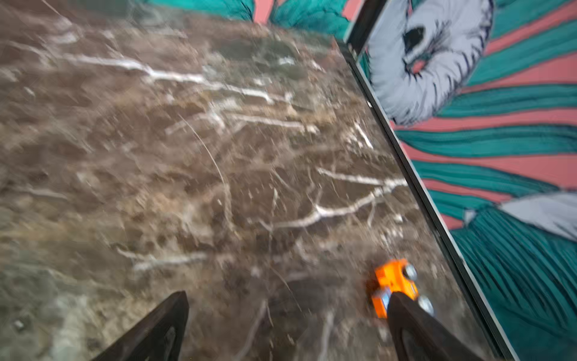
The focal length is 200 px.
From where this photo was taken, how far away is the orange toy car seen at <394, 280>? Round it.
16cm.
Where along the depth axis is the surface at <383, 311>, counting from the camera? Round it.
That's 16cm.
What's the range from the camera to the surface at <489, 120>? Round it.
Depth: 24cm.
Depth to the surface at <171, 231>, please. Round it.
About 16cm from the camera.
